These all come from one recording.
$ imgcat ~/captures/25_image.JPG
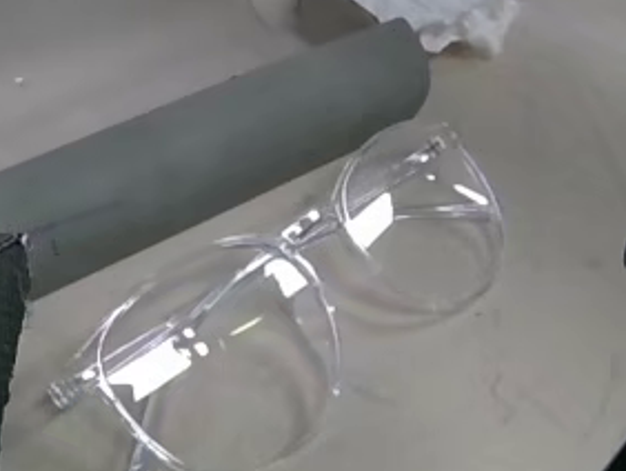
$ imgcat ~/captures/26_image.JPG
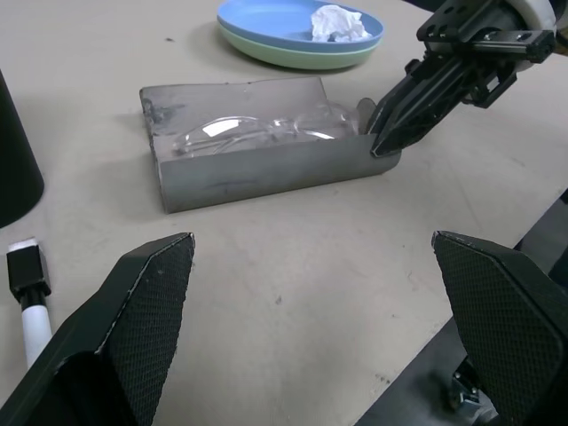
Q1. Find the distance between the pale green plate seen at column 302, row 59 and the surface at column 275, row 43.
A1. About 3.0 cm.

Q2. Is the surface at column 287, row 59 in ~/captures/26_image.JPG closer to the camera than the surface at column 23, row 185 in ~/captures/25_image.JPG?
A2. No.

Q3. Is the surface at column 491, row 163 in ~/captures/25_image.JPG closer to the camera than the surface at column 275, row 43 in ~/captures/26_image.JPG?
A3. Yes.

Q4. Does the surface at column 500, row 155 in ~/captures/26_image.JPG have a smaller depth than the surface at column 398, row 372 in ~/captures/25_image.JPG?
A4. No.

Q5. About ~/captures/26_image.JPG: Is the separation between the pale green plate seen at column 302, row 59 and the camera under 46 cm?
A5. Yes.

